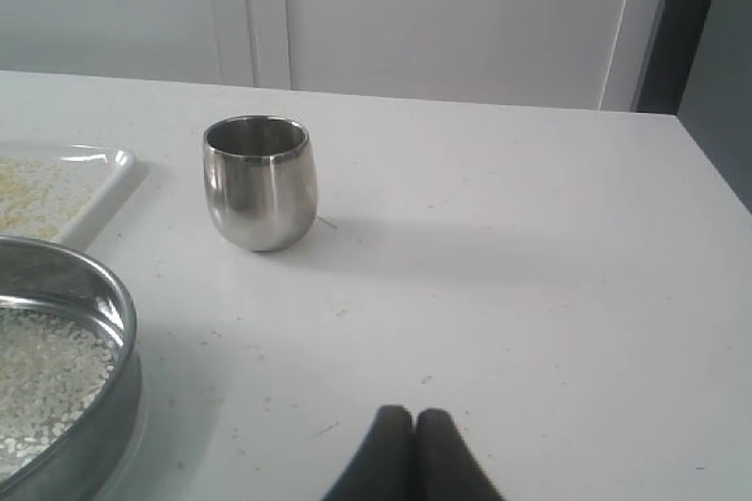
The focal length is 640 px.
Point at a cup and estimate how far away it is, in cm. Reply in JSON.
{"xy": [261, 182], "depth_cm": 40.8}
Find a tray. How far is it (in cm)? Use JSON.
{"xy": [59, 197], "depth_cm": 51.0}
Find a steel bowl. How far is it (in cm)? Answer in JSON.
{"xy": [47, 278], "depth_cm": 35.2}
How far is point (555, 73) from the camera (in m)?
0.996
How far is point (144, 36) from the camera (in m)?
1.019
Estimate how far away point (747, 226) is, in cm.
49.8
